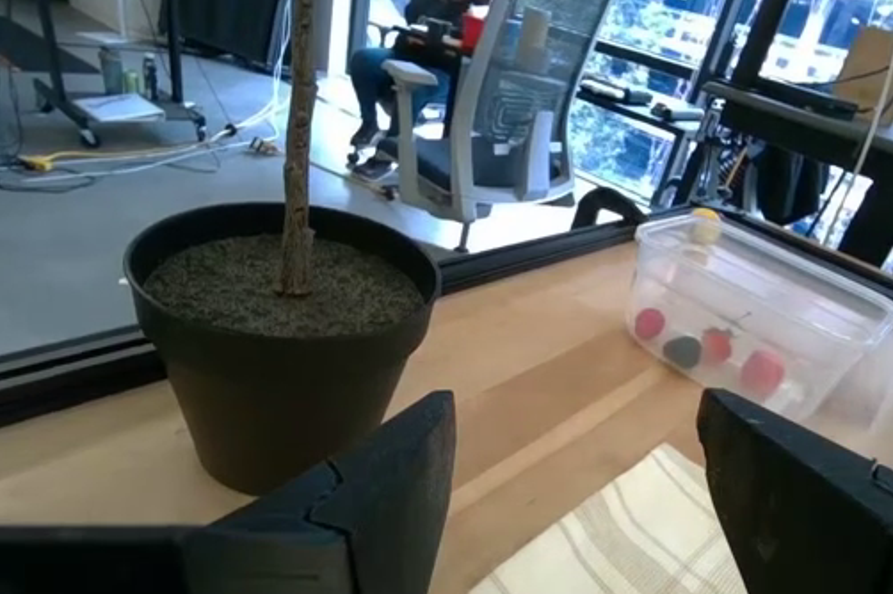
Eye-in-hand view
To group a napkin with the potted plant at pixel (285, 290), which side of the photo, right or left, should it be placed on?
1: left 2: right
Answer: 1: left
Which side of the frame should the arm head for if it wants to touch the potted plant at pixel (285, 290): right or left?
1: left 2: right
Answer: 1: left
